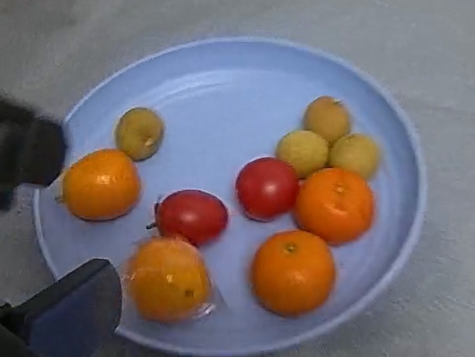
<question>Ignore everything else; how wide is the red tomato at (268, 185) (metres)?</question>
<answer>0.031 m</answer>
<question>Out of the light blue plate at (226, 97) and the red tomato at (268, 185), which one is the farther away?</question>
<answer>the light blue plate</answer>
